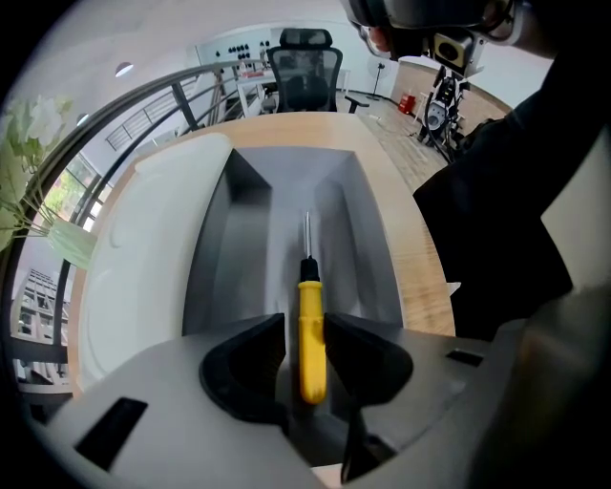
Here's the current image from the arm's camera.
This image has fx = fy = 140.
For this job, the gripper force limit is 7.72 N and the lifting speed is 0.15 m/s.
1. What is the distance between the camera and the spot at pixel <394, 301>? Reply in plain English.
0.076 m, roughly.
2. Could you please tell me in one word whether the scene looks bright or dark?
Bright
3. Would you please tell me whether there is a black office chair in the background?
Yes, there is.
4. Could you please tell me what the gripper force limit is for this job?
7.72 N
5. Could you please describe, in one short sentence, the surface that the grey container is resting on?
It is resting on a light wooden tabletop.
